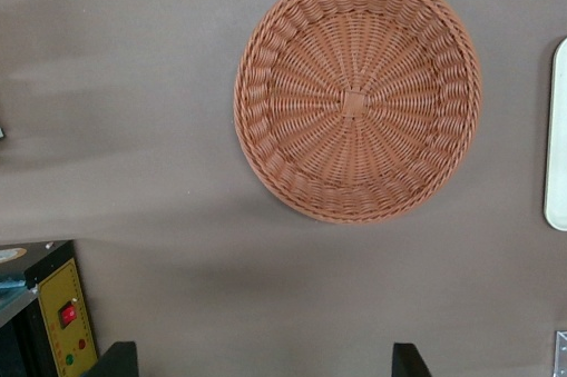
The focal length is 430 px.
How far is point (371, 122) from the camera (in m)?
0.558
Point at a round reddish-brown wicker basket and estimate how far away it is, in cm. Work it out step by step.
Pixel: (358, 100)
Endpoints: (234, 95), (479, 95)
Apparent span = 479 - 234 = 245 px
Actual span ≈ 28.8 cm
Distance from the camera = focal length * actual span / apparent span = 430 * 28.8 / 245 = 50.5 cm
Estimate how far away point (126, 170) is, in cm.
57.7
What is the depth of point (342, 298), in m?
0.635
